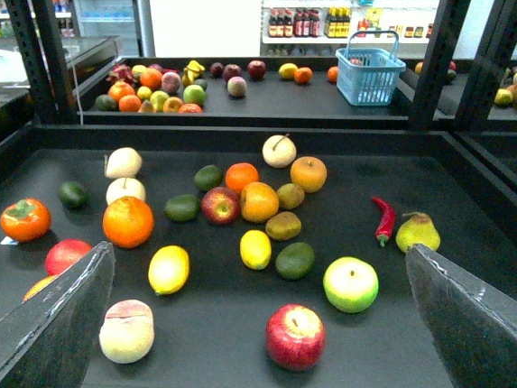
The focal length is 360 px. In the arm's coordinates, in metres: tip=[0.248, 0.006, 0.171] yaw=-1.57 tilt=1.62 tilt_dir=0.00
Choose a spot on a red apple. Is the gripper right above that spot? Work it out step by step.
Red apple: pixel (295, 329)
Where the gripper would land: below the image
Error right in the image ≈ 0.072 m
Error up in the image ≈ 0.259 m
Image right, in the arm's axes = (cos(yaw), sin(yaw)) = (cos(-1.57), sin(-1.57)) = (0.001, -1.000)
Image up, in the arm's axes = (-sin(yaw), cos(yaw)) = (1.000, 0.001)
Move = error right × image right + error up × image up = 0.072 × (0.001, -1.000) + 0.259 × (1.000, 0.001) = (0.259, -0.072) m
Goal = tip + move = (0.248, 0.006) + (0.259, -0.072) = (0.507, -0.066) m
Distance to move = √(0.259² + (-0.072)²) = 0.269 m
Lined up (within 0.02 m)? 0.269 ≥ 0.02, so no
